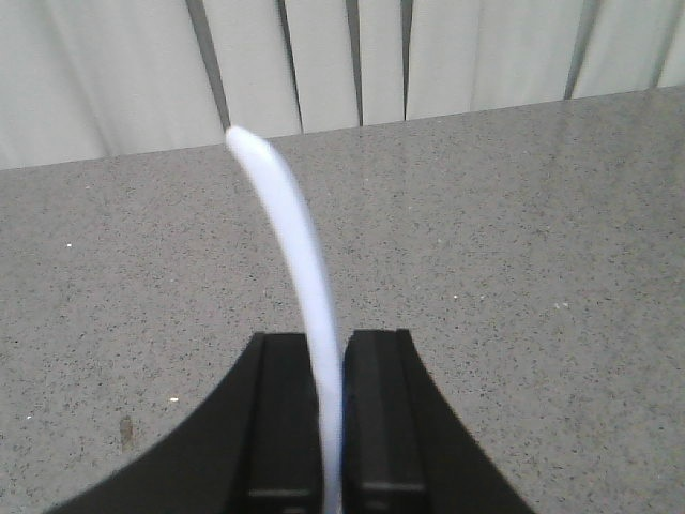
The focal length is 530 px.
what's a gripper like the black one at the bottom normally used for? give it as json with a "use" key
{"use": "grabbing and holding objects"}

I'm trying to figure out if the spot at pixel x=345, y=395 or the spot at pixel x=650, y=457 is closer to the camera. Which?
The spot at pixel x=345, y=395

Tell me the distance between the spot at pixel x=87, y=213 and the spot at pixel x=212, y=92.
0.212 metres

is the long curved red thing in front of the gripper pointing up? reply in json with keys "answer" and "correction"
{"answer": "yes, its free end points up", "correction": "the long curved thing is white, not red"}

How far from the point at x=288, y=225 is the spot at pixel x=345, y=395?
0.032 metres

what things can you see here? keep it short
a curved white object, black gripper fingers, a speckled grey surface and a pale panelled backdrop

